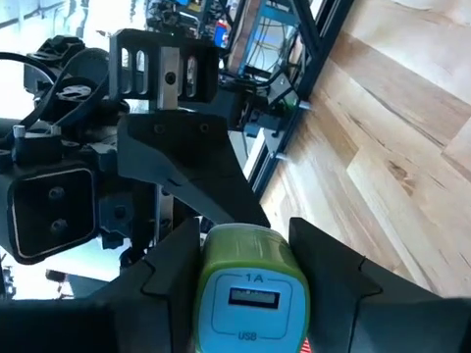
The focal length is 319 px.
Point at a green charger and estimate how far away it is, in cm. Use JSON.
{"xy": [247, 285], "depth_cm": 7.3}
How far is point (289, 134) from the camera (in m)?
0.578
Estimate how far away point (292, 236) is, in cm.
9.8
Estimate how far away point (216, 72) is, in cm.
17.7
